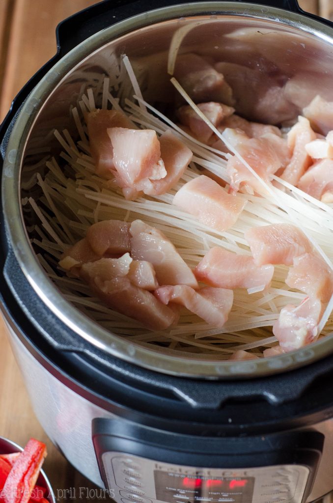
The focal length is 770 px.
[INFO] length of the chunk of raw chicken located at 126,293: 2.6 inches
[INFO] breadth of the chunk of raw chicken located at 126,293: 1.3 inches
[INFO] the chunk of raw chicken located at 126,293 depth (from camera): 18.5 inches
